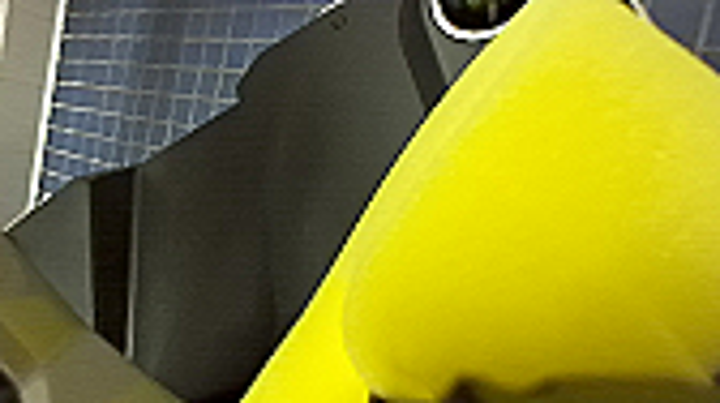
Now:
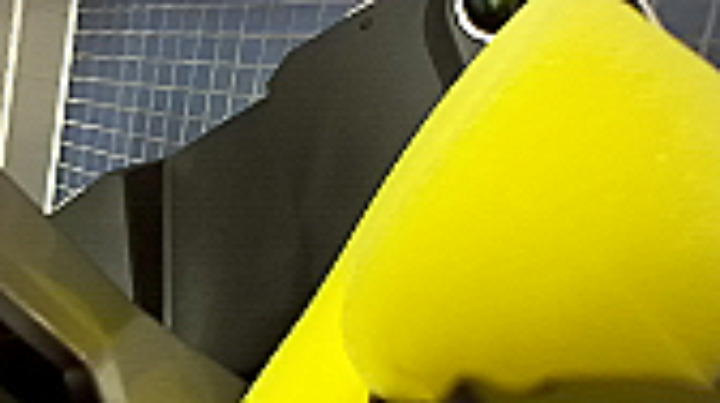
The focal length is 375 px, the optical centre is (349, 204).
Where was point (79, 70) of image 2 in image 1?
[65, 75]
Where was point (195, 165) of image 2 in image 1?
[166, 172]
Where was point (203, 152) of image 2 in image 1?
[176, 158]
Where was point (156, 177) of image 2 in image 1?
[125, 186]
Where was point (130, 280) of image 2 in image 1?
[91, 295]
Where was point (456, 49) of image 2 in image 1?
[430, 48]
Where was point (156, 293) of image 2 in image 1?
[119, 310]
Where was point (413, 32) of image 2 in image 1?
[390, 30]
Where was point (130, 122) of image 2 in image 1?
[114, 127]
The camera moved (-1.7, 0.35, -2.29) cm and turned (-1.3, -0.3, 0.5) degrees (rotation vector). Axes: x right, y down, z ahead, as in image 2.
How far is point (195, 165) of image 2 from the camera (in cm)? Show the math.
Match in image 1: (166, 172)
Lens distortion: small
Without the rotation = (166, 172) rotated by (1.3, 0.3, -0.5) degrees = (168, 165)
Disparity in x = 168 - 195 = -27 px
Pixels from centre = 168 - 349 = -181 px
Depth = (focal length · move right - pixels from centre · move ahead) / disparity = (375 · (-1.7) - (-181) · (-2.29)) / (-27) = (-637.5 - 414.49) / (-27) = -1051.99 / (-27) = 39.0 cm
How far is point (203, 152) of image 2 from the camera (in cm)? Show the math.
Match in image 1: (176, 158)
Lens distortion: small
Without the rotation = (176, 158) rotated by (1.3, 0.3, -0.5) degrees = (177, 151)
Disparity in x = 177 - 203 = -26 px
Pixels from centre = 177 - 349 = -172 px
Depth = (focal length · move right - pixels from centre · move ahead) / disparity = (375 · (-1.7) - (-172) · (-2.29)) / (-26) = (-637.5 - 393.88) / (-26) = -1031.38 / (-26) = 39.7 cm
